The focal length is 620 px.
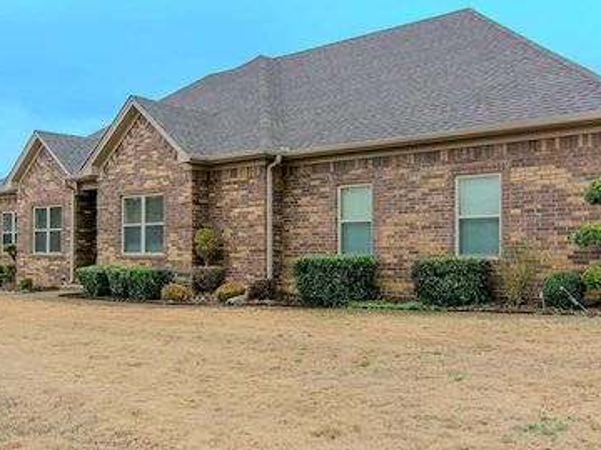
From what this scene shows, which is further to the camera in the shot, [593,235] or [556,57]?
[556,57]

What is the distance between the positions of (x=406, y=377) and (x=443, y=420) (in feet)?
4.77

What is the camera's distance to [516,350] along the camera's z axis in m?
7.25

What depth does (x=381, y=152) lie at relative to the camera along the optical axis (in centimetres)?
1333

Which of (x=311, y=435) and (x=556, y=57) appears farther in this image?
(x=556, y=57)

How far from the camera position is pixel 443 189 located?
12.5 m

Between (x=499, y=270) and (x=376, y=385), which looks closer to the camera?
(x=376, y=385)

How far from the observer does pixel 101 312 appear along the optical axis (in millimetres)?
12675

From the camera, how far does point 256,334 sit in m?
9.27

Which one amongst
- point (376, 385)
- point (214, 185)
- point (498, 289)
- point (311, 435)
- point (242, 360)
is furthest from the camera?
point (214, 185)

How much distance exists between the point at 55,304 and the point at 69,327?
4.44 meters

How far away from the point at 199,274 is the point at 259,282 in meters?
1.53

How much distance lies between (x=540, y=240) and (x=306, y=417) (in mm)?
7782

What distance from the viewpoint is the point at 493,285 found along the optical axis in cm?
1170

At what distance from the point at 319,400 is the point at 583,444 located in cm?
219

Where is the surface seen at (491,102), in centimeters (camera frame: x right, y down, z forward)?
(383, -245, 1242)

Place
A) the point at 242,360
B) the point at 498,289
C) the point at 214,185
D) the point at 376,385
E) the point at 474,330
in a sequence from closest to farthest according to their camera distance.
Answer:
the point at 376,385, the point at 242,360, the point at 474,330, the point at 498,289, the point at 214,185

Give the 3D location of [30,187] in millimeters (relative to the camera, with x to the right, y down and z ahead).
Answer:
(-8807, -1214, 20508)

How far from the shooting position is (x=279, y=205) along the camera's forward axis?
1482 cm

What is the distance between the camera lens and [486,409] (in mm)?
4982

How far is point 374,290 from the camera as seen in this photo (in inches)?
521

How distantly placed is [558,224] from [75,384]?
859cm

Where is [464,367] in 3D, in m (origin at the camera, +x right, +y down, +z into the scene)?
(1.75, 1.52, 6.51)
